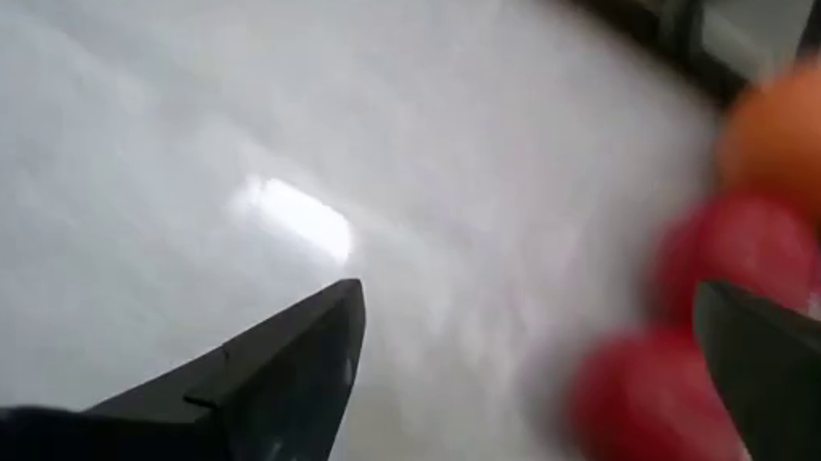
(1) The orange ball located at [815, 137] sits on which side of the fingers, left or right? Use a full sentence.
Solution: Relative to the gripper, the orange ball located at [815, 137] is on the right.
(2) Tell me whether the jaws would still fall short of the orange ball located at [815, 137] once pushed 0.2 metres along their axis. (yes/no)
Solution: No.
